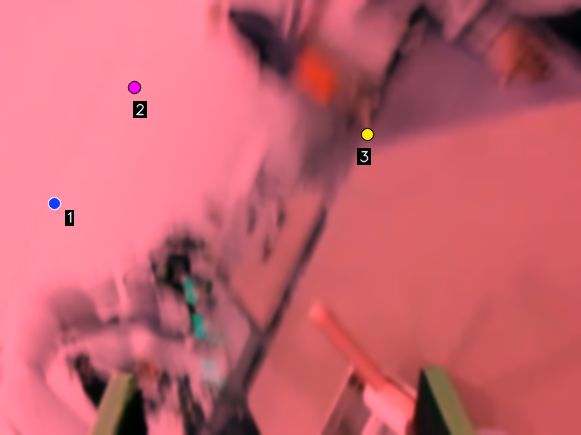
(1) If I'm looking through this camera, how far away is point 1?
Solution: 4.19 metres
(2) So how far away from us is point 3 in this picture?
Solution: 3.91 metres
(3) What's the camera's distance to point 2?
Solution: 4.22 metres
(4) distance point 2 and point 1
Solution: 1.30 metres
